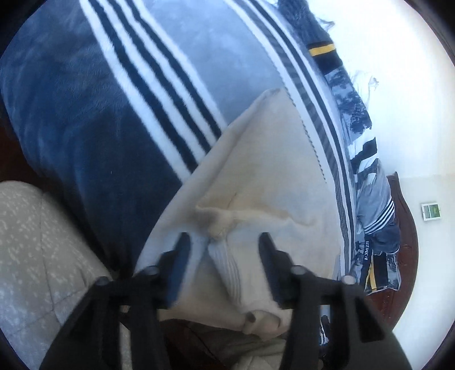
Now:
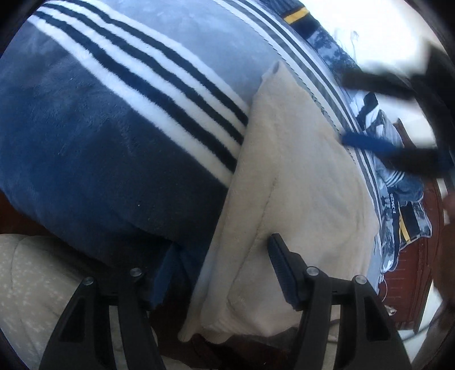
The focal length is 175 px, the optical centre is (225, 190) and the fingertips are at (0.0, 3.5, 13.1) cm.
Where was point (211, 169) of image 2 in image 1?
[174, 166]
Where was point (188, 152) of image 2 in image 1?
[161, 148]
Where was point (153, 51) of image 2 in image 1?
[162, 58]
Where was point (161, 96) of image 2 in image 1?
[154, 99]
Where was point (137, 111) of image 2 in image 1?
[132, 106]
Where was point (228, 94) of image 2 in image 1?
[211, 109]
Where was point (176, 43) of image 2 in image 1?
[184, 56]
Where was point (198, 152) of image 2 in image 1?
[168, 151]
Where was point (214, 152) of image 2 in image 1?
[180, 153]
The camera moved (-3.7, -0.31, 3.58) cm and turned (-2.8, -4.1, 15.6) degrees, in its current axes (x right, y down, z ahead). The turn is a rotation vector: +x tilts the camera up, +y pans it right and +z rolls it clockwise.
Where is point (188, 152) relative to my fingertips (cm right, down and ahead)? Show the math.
Match in image 1: (161, 148)
Lens distortion: too large to triangulate
Depth by eye ≈ 13.9 cm
Right of the camera = (x - centre x) · depth / focal length = (188 - 225) · 13.9 / 175 = -2.9 cm
Down from the camera = (y - centre y) · depth / focal length = (152 - 190) · 13.9 / 175 = -3.0 cm
Offset = (right, down, depth) - fingertips = (-2.9, -3.0, 13.9) - (0.0, 3.5, 13.1) = (-2.9, -6.5, 0.8) cm
Is that point where the fingertips would close? no
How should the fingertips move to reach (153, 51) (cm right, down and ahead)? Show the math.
Match in image 1: (162, 58)
Lens distortion: too large to triangulate
Depth by eye ≈ 13.2 cm
Right of the camera ≈ -7.7 cm
Down from the camera ≈ -15.0 cm
Offset = (right, down, depth) - fingertips = (-7.7, -15.0, 13.2) - (0.0, 3.5, 13.1) = (-7.7, -18.5, 0.1) cm
Is that point where the fingertips would close? no
